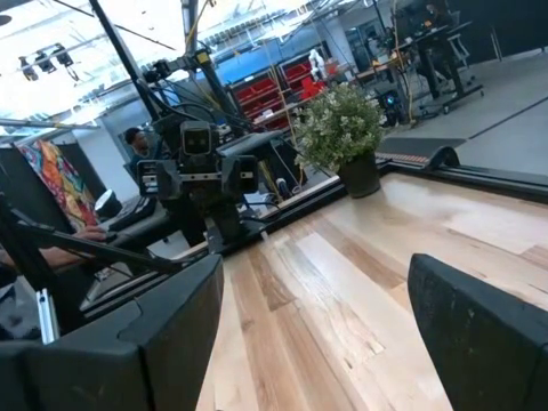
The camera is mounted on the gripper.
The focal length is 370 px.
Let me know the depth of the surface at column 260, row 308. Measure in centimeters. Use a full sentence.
From where the picture was taken, the surface at column 260, row 308 is about 46.8 centimetres away.

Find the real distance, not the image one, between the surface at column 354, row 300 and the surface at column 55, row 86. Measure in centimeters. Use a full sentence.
The Euclidean distance from the surface at column 354, row 300 to the surface at column 55, row 86 measures 450.9 centimetres.

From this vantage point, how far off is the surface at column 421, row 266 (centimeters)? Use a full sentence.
The surface at column 421, row 266 has a depth from the camera of 9.6 centimetres.

